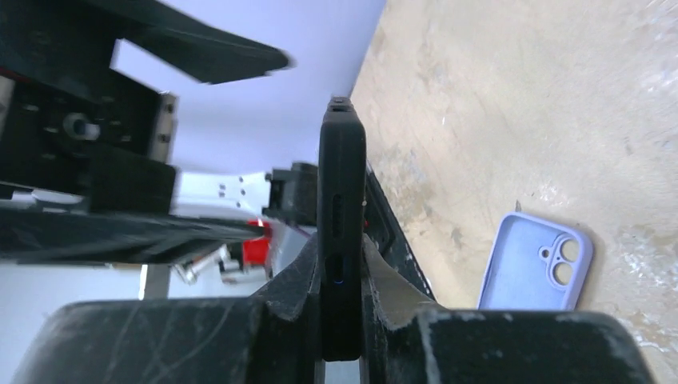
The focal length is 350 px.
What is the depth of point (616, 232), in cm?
22.3
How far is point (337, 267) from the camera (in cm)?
9.3
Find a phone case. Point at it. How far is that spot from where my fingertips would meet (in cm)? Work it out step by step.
Where the fingertips would meet: pixel (340, 258), depth ≈ 14.8 cm
Phone case: pixel (342, 176), depth ≈ 8.9 cm
Forward = object depth − fingertip depth = 8.9 − 14.8 = -5.9 cm
Right of the fingertips ≈ 0.1 cm
Down from the fingertips ≈ -3.1 cm
Straight-line distance = √(forward² + right² + down²) = √((-5.9)² + 0.1² + (-3.1)²) = 6.7 cm
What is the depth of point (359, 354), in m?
0.098
